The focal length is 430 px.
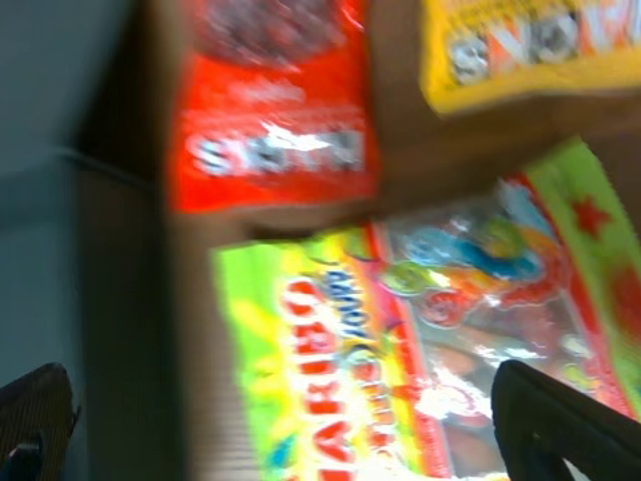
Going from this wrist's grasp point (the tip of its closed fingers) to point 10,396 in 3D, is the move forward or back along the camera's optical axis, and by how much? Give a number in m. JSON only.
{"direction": "back", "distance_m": 0.023}

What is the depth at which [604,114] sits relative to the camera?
21.0cm

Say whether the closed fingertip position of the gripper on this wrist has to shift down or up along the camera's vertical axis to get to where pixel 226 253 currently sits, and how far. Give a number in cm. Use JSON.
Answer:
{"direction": "up", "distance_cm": 2.8}

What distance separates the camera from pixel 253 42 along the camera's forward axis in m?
0.22

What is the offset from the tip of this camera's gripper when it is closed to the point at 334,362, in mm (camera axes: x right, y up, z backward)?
(16, -22, -109)

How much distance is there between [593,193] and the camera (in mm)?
186

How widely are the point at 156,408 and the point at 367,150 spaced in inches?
6.60

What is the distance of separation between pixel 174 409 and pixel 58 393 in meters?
0.16

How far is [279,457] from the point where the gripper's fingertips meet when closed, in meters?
0.13

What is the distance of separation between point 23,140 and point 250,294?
0.426 feet

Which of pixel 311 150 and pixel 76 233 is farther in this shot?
pixel 311 150

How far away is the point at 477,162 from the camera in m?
0.22

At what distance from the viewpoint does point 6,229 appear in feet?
0.89

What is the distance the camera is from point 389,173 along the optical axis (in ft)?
0.75

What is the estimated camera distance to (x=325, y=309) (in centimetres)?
20.9

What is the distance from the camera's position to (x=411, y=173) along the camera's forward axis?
0.23 m

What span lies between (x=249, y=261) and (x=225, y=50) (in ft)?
0.36

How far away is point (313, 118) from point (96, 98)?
10.8cm

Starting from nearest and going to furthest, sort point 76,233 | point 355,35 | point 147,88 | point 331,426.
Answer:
1. point 76,233
2. point 331,426
3. point 355,35
4. point 147,88

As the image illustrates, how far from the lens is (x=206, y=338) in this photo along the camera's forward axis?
23.9 cm

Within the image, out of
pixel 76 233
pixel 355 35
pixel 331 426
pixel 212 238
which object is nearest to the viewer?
pixel 76 233

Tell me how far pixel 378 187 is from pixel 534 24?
9.7 cm

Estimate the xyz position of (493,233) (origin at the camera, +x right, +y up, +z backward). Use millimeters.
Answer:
(75, 3, -197)

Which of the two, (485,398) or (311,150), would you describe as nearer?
(485,398)

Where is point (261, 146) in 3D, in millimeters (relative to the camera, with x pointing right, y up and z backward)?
(-31, 49, -224)

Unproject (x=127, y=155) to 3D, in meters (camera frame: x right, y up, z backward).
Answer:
(-0.107, 0.047, -0.229)
